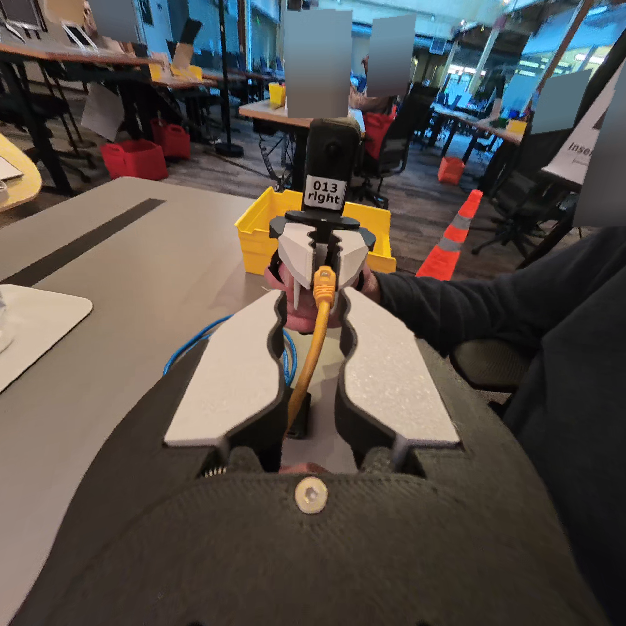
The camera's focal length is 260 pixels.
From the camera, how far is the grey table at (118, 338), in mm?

370 millimetres.

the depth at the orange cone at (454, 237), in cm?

131.9 centimetres.

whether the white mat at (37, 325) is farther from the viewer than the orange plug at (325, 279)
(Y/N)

Y.

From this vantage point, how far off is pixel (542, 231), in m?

2.881 metres.

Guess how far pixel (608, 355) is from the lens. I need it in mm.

243 millimetres.

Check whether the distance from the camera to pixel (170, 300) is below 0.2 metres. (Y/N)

N.

